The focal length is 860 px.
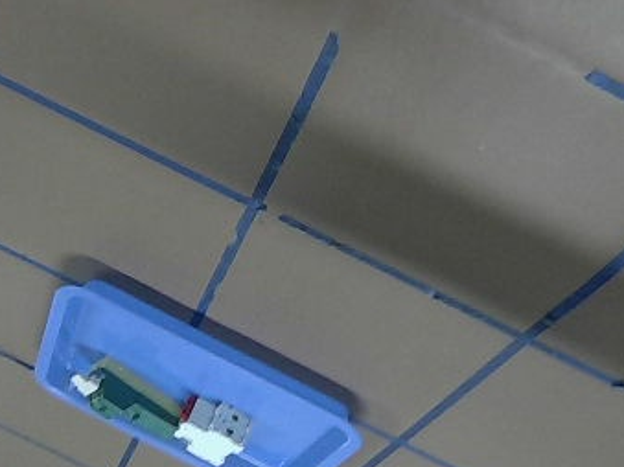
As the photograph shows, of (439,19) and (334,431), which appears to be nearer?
(439,19)

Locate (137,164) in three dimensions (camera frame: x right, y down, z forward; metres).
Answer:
(-0.140, -0.055, 0.676)

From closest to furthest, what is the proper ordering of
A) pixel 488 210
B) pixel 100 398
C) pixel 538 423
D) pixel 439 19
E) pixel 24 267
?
pixel 439 19 < pixel 488 210 < pixel 538 423 < pixel 24 267 < pixel 100 398

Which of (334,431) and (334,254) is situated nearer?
(334,254)

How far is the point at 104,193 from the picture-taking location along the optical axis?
0.719m

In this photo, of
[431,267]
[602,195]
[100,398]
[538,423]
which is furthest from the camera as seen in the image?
[100,398]

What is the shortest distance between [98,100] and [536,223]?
329 mm

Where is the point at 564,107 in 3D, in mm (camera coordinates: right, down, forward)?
(149, -75, 517)

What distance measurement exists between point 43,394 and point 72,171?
0.465 meters

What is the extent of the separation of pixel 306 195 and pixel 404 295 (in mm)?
121

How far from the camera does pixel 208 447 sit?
0.942 metres

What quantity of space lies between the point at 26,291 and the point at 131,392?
0.526ft

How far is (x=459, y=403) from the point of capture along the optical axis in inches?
31.01

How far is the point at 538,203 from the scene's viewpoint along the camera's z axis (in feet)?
1.899

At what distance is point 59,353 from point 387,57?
1.889 feet

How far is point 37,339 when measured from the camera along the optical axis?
96.1 centimetres

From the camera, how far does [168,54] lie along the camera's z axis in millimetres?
580

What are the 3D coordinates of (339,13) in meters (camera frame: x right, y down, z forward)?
(0.016, -0.132, 0.515)

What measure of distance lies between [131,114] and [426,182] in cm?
22.4

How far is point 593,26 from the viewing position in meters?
0.474

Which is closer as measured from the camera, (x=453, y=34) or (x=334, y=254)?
(x=453, y=34)

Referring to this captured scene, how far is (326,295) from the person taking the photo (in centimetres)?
72.8

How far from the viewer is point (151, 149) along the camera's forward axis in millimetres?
658
